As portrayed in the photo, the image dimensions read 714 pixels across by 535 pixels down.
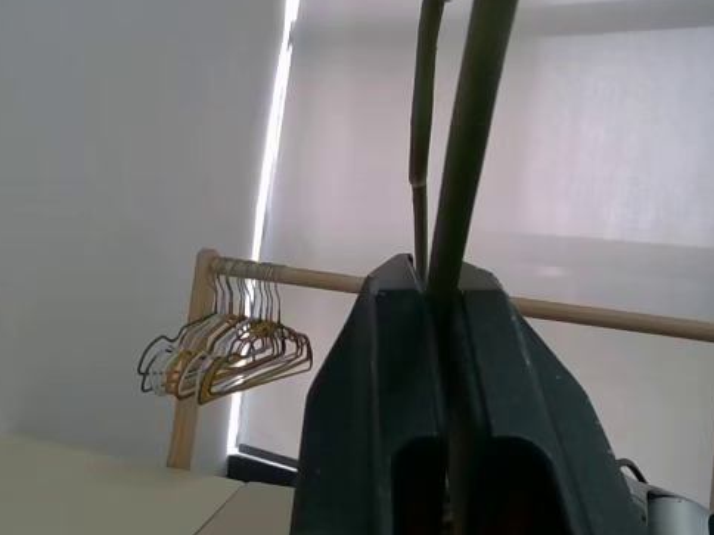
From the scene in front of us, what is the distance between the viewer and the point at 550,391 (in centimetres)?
6.6

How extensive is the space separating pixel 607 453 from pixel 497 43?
0.153 feet

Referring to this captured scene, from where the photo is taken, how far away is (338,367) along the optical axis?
0.070 metres

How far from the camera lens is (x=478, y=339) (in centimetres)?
6.9

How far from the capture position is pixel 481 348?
0.223 ft

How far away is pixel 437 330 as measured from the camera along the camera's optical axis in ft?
0.241

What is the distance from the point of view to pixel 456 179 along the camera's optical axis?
0.223 ft

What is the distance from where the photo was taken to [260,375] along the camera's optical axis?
3.009ft

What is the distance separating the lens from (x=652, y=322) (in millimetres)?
771

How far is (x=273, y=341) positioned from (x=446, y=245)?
2.999 ft

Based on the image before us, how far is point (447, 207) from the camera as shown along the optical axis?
70 millimetres

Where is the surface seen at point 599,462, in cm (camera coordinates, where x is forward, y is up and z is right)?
(6.4, -2.2, 2.7)

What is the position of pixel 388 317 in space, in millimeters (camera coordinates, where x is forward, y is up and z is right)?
(73, -6, 4)

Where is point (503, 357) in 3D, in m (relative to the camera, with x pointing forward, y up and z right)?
(0.067, -0.010, 0.017)
